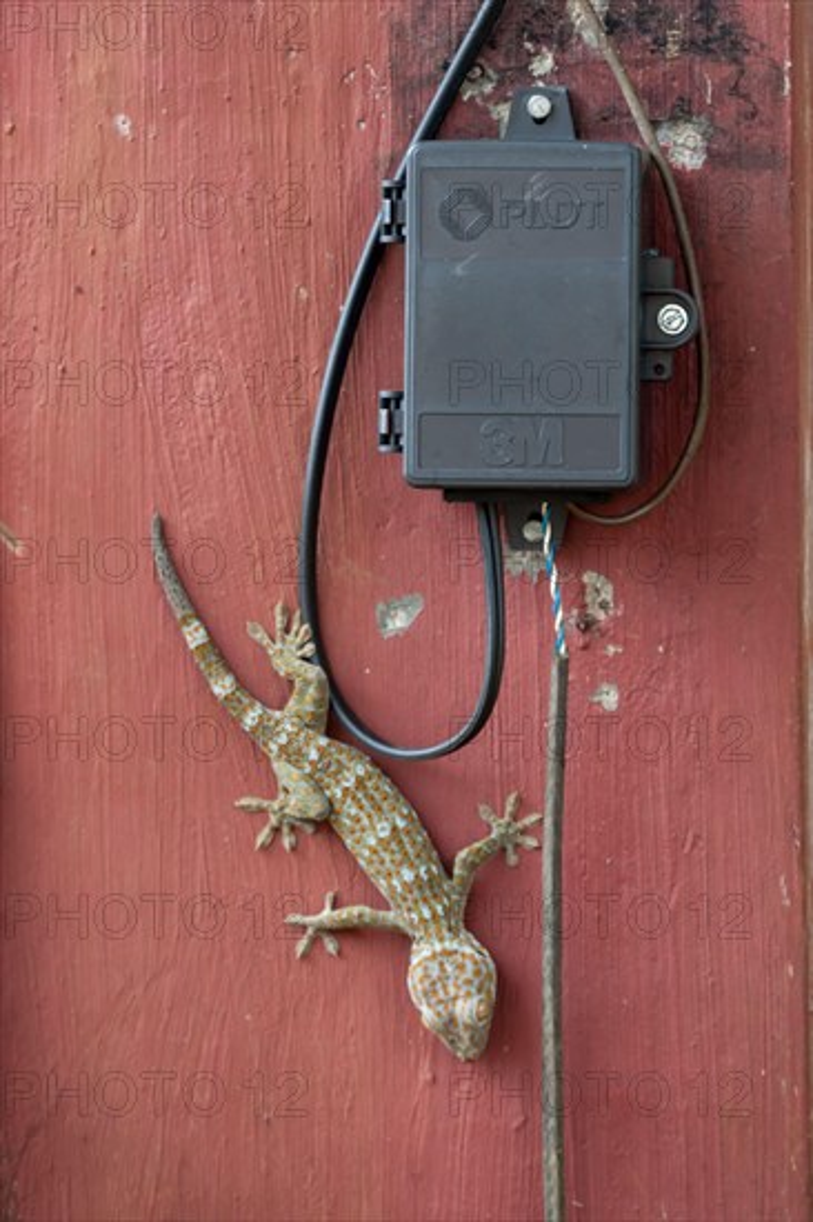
Query: Say whether pixel <436, 1034> is located less than 37 centimeters from the camera that shot this.
Result: no
Query: What depth would a depth sensor at the camera report for the gecko at pixel <360, 825>, in cm? Use a full sentence.
Result: The image puts the gecko at pixel <360, 825> at a depth of 81.5 centimeters.
Query: What's the z-distance of the electrical junction box at pixel <527, 312> from the camera, in cm? Use a full sentence.
Result: The electrical junction box at pixel <527, 312> is at a depth of 76.6 centimeters.
Query: Give the depth of pixel <312, 121> relative to the camera. Measure in cm. Use a full sentence.
Result: The camera sees pixel <312, 121> at a depth of 82.1 centimeters.
Query: depth from camera for pixel <367, 887>
Measure in cm. Use a full sentence.
Result: In camera coordinates, pixel <367, 887> has a depth of 82.6 centimeters.
Query: distance camera pixel <603, 854>
Measure in cm. Use a full sentence.
Result: Pixel <603, 854> sits 81.9 centimeters from the camera.
